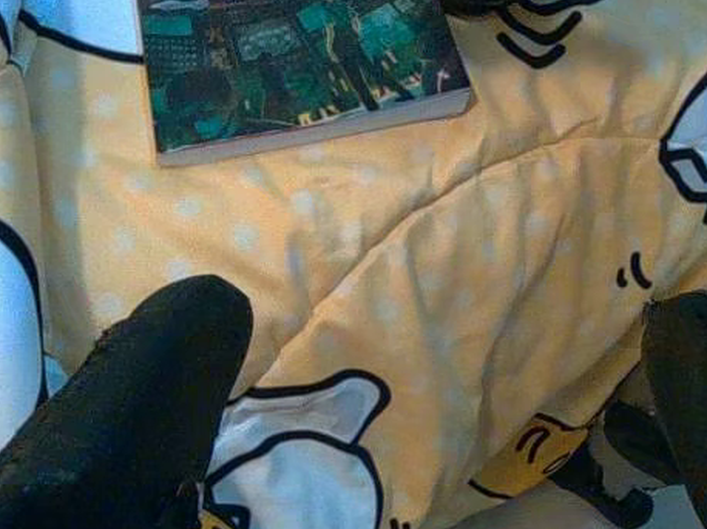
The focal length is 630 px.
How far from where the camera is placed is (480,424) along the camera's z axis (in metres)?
0.381

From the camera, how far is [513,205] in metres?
0.300

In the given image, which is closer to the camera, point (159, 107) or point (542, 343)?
point (159, 107)

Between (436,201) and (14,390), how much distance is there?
184mm

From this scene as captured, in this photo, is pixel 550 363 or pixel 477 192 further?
pixel 550 363

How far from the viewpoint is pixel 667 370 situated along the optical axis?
0.311 feet

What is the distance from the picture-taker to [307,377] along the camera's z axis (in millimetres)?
291

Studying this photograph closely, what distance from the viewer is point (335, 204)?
0.276m

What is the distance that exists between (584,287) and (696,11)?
157mm

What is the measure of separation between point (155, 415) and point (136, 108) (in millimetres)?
246

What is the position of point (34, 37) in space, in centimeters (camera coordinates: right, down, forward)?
(-14.8, -10.6, 30.1)

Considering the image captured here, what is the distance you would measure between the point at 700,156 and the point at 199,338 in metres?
0.328

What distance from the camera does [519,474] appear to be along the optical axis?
0.573 meters

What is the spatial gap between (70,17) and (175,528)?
299mm

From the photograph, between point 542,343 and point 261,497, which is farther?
point 542,343

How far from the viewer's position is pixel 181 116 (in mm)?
281

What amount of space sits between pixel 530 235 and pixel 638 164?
0.073 m

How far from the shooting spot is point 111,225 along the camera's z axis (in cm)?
26.8

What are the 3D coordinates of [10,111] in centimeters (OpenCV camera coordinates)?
(-13.3, -5.9, 25.1)

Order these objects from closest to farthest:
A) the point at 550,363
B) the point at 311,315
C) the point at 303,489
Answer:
1. the point at 311,315
2. the point at 303,489
3. the point at 550,363

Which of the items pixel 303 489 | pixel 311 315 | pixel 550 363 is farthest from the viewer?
pixel 550 363

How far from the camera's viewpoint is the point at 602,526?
77.1 cm

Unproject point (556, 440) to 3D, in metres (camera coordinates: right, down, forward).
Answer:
(0.176, 0.153, 0.538)
